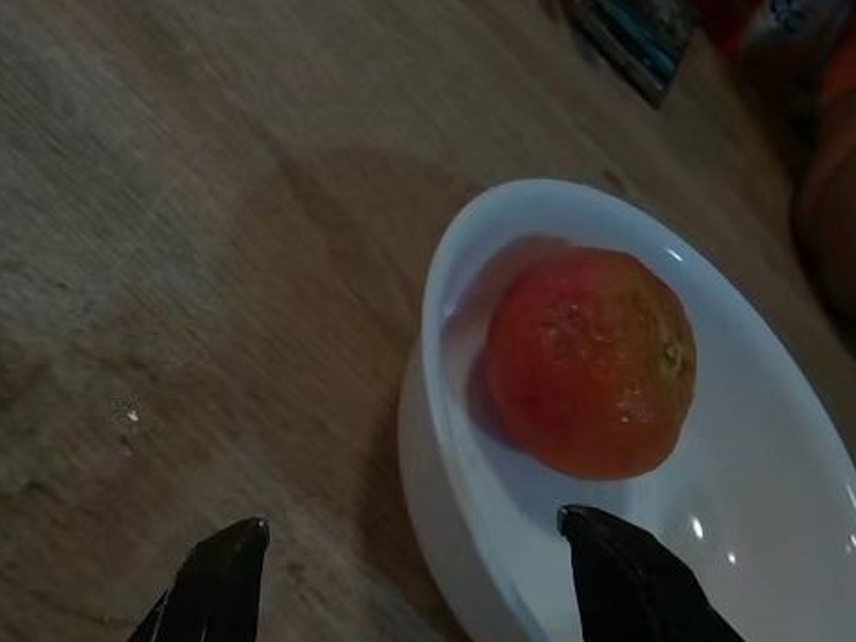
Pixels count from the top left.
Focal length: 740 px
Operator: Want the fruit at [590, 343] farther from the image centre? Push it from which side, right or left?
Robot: left
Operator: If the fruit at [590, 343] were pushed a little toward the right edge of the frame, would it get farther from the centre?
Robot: yes
